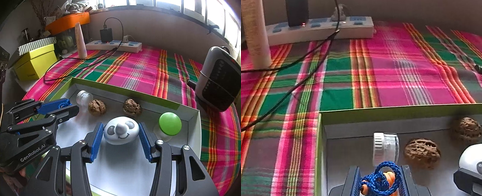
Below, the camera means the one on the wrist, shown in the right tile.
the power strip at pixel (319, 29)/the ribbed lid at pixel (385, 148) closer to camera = ribbed lid
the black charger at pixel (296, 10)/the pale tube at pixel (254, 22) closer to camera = pale tube
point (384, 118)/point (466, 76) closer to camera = point (384, 118)
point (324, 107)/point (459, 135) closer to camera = point (459, 135)
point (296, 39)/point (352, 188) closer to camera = point (352, 188)
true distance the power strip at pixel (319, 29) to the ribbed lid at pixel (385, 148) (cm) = 27.8
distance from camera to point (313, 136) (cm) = 16.8
